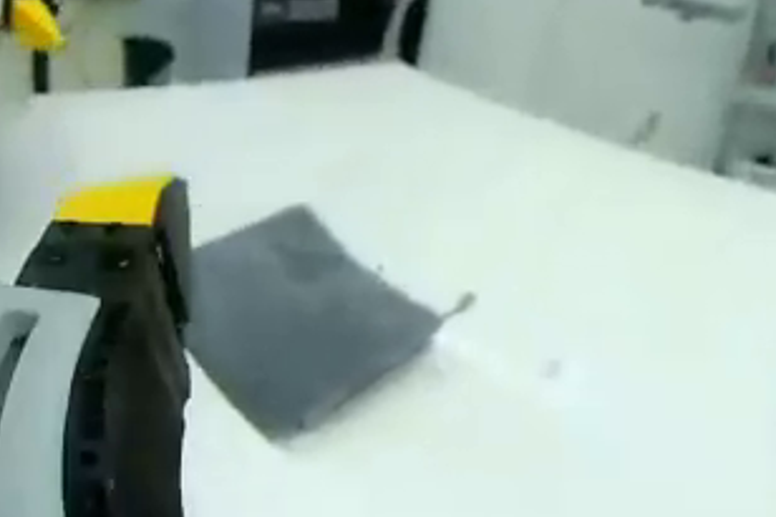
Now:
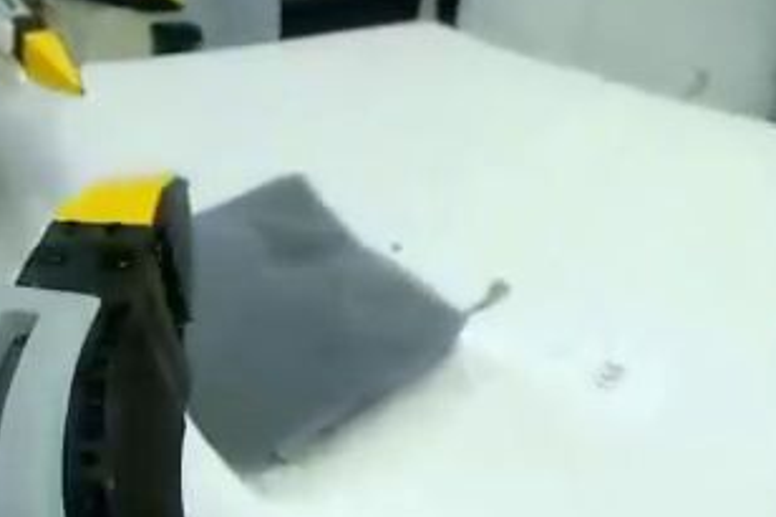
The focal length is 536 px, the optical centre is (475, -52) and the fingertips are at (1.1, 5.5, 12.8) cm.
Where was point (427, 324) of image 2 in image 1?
[407, 326]
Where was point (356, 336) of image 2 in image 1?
[344, 332]
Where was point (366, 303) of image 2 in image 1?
[353, 308]
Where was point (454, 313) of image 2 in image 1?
[433, 318]
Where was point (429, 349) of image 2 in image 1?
[409, 346]
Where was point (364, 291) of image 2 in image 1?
[351, 298]
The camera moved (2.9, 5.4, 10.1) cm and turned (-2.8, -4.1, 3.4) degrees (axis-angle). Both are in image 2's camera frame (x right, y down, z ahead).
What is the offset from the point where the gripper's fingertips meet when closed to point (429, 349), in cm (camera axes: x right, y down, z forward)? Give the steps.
Same point in image 1: (409, 346)
Lens distortion: too large to triangulate
Depth by eye: about 23.4 cm
Right of the camera: about -2.5 cm
Down from the camera: about 22.1 cm
Offset = (right, down, depth) - fingertips = (-2.5, 22.1, 23.4) - (1.1, 5.5, 12.8) = (-3.6, 16.6, 10.6) cm
Between the fingers? no
